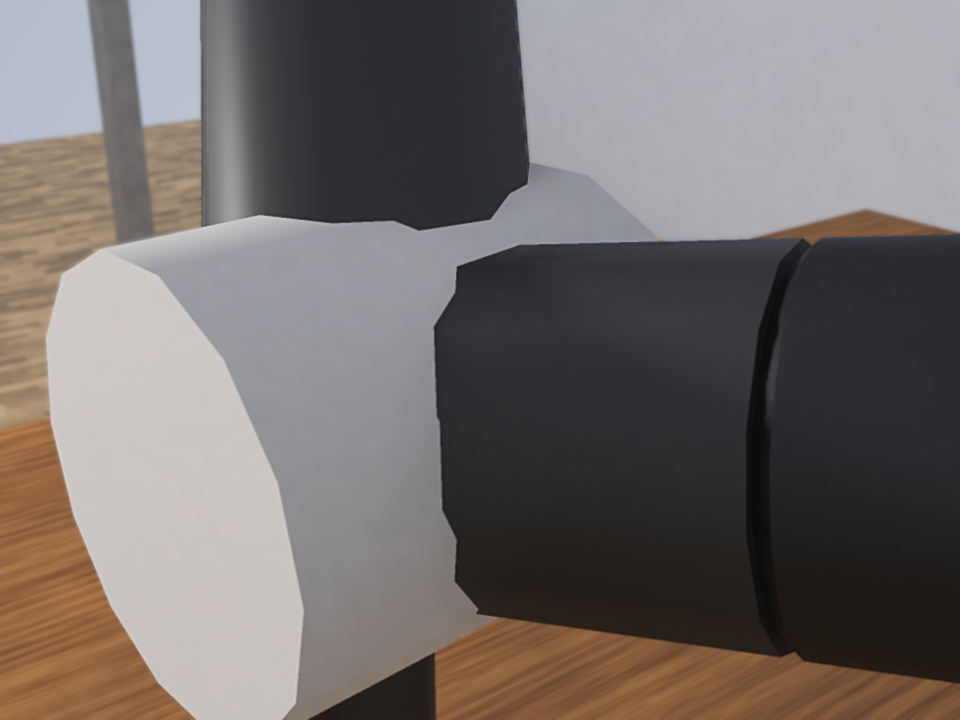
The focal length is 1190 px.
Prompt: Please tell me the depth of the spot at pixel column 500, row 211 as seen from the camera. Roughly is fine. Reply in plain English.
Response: It's roughly 188 mm from the lens.

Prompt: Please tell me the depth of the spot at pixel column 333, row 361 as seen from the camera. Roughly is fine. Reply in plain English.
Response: It's roughly 155 mm from the lens.

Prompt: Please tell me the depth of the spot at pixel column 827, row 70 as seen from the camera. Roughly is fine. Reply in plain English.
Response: It's roughly 2806 mm from the lens.

